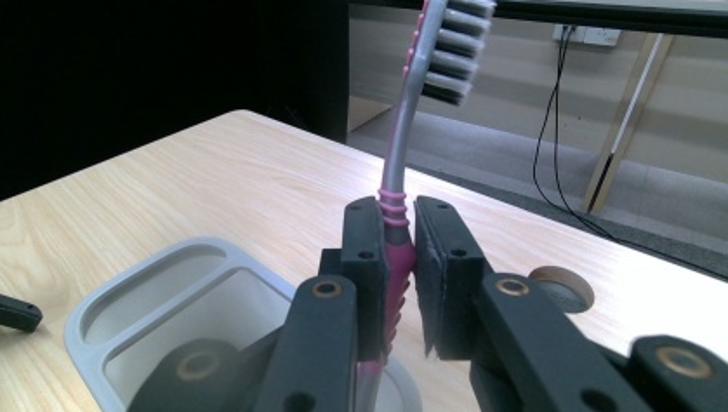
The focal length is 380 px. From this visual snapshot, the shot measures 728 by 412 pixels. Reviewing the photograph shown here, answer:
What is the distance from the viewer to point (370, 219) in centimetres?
9.1

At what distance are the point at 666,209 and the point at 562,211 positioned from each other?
328mm

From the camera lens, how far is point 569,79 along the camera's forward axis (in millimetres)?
1208

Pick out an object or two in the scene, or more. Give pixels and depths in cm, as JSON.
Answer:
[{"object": "pink toothbrush", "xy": [397, 259], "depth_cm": 9.5}]

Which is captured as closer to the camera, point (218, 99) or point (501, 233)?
point (501, 233)

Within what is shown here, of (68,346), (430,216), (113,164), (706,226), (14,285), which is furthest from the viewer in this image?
(706,226)

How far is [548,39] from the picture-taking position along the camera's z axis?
118.7 centimetres

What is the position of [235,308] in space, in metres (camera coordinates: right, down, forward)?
(-0.068, 0.054, 0.198)

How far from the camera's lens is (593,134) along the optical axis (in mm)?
1254

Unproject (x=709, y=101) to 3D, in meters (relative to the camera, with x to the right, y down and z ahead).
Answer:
(0.941, -0.284, 1.026)

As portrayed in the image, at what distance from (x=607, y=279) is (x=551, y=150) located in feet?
4.29

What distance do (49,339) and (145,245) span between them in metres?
0.11

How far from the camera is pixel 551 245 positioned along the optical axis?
1.124 feet

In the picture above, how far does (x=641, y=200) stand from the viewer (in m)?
1.37

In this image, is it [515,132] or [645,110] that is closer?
[645,110]

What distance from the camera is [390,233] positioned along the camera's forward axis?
9.6 centimetres

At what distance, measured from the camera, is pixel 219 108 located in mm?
1098

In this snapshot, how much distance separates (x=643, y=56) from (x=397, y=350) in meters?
1.21
